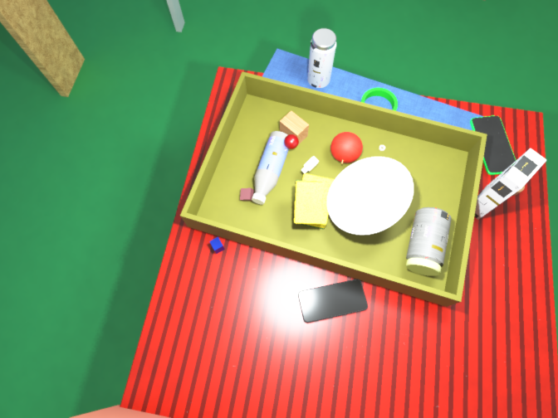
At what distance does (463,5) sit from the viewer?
2.339m

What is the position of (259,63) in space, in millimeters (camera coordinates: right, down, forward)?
(-107, -795, 2196)

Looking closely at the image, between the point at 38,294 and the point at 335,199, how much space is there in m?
1.504

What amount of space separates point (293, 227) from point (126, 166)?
1331mm

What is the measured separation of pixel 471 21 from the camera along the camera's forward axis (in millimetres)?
2294

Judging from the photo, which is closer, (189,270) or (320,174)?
(189,270)

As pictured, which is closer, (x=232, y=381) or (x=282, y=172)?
(x=232, y=381)

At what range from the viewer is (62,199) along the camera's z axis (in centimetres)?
191.3

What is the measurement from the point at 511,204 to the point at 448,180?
5.98 inches

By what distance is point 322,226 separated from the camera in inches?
35.67

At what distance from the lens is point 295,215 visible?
2.820 ft

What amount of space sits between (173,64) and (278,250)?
169.1 centimetres

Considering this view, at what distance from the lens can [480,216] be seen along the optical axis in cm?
92.5

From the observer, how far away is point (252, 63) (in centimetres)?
219.6

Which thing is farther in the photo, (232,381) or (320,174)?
(320,174)

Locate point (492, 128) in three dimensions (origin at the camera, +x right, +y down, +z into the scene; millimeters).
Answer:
(537, -204, 1016)

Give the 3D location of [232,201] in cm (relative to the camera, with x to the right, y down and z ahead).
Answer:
(-11.1, -1.9, 95.3)

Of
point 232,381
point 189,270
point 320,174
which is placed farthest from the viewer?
point 320,174

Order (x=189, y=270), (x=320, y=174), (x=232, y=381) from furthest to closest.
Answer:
(x=320, y=174) → (x=189, y=270) → (x=232, y=381)

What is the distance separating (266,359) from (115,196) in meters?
1.374

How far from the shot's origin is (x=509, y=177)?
0.778 meters

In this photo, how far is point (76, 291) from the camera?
175.6 centimetres

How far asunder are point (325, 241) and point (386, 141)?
30.7cm
